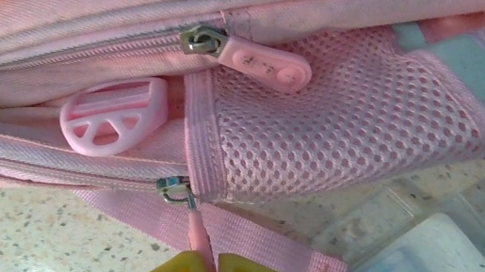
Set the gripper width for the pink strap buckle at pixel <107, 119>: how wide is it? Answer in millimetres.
32 millimetres

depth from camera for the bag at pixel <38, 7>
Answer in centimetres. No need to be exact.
12 centimetres

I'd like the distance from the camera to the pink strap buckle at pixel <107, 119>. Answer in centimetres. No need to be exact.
11 centimetres

